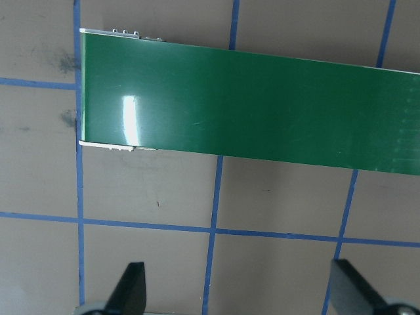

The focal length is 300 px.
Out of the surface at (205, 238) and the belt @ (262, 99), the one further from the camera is the surface at (205, 238).
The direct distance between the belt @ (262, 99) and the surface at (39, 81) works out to 36 cm.
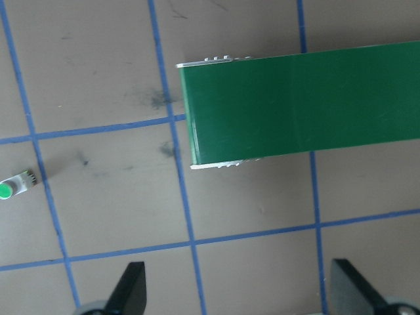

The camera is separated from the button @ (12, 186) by 49 cm.
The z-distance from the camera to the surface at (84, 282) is 58 cm.
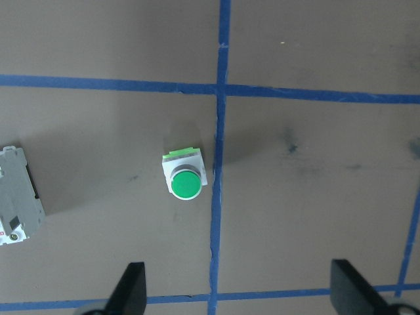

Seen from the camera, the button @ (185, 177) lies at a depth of 25 cm.
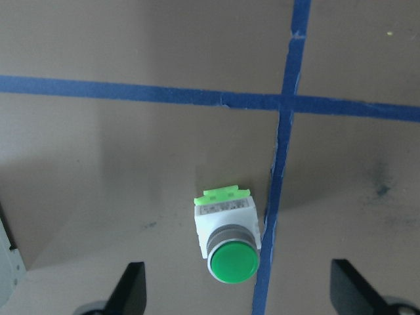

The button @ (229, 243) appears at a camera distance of 15 cm.
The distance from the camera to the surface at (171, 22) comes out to 17 cm.
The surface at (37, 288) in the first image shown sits 58 cm from the camera.
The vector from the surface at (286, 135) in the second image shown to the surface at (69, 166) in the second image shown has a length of 38 cm.
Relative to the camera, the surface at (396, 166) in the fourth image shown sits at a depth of 21 cm.
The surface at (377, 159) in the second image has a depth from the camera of 56 cm.
